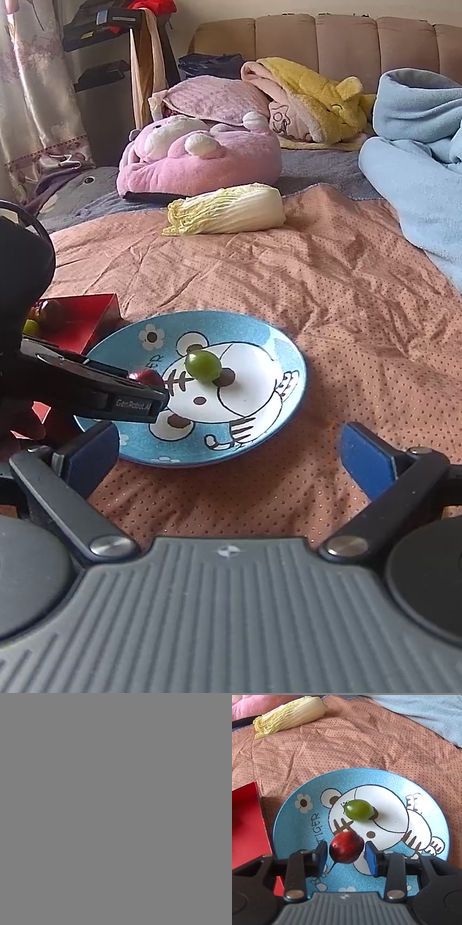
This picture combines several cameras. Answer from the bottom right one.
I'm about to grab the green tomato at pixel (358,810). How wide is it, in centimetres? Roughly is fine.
4 centimetres

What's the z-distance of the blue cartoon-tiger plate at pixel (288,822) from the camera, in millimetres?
204 millimetres

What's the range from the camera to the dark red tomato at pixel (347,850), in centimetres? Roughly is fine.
13 centimetres

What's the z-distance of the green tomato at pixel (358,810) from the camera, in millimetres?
211 millimetres

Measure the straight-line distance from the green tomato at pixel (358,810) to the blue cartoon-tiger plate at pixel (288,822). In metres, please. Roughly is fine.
0.09 metres

